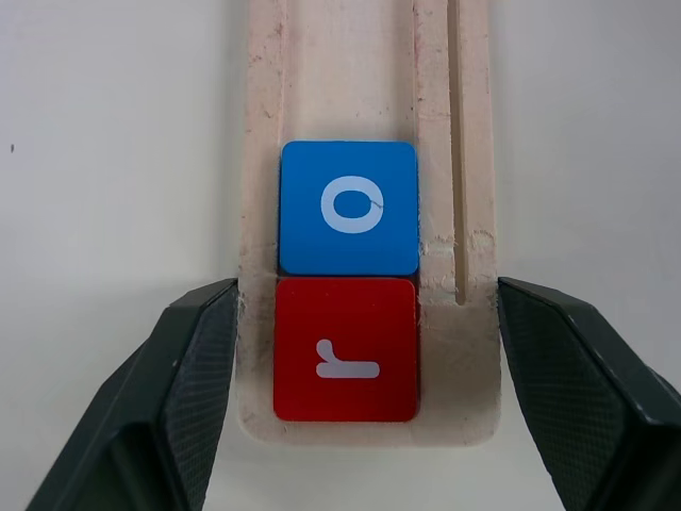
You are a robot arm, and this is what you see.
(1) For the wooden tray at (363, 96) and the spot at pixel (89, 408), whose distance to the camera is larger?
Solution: The wooden tray at (363, 96)
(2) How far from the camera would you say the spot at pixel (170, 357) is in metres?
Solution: ~0.065 metres
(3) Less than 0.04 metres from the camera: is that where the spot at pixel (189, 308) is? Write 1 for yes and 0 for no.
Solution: 0
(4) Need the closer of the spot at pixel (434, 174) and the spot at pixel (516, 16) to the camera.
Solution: The spot at pixel (434, 174)
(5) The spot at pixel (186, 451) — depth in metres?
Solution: ~0.065 metres
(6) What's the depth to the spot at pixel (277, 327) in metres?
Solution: ~0.097 metres
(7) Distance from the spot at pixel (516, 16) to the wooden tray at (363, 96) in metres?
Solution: ~0.057 metres
